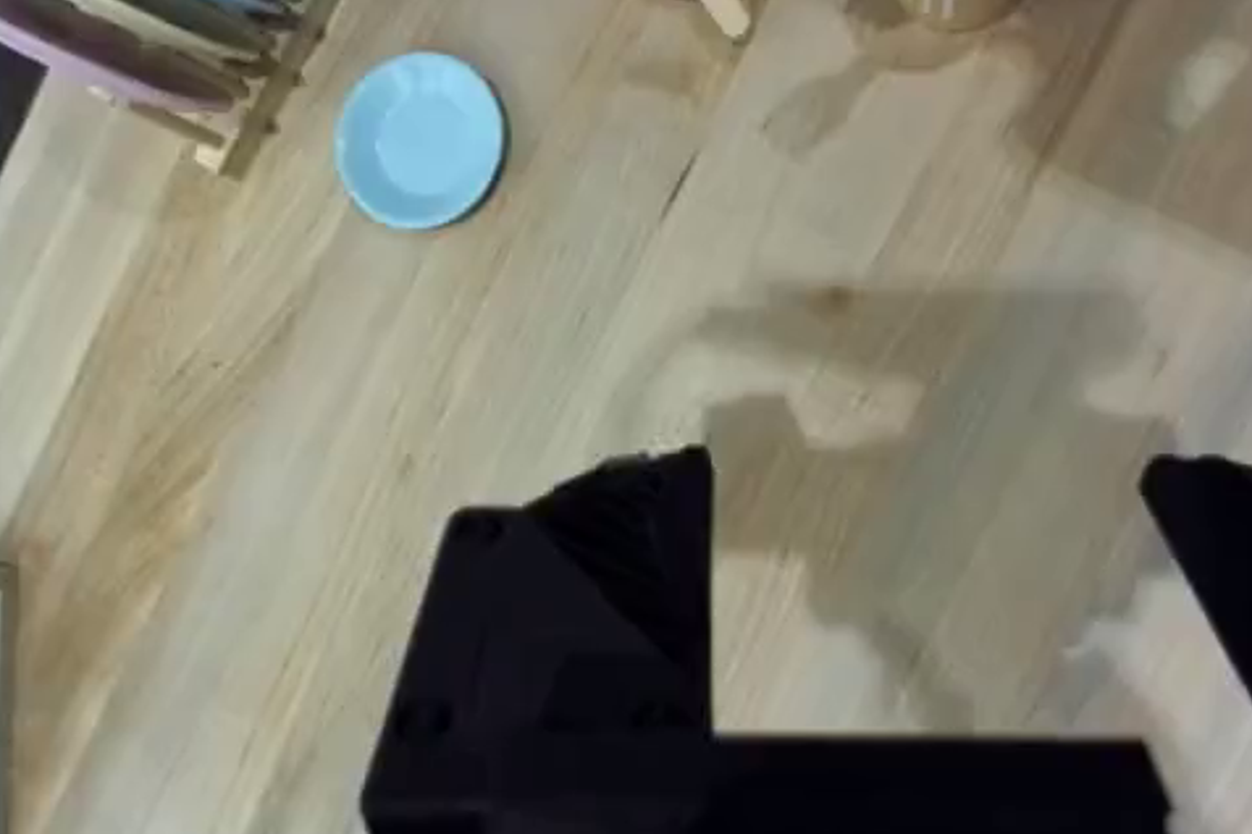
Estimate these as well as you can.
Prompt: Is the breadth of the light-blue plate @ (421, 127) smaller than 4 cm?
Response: No

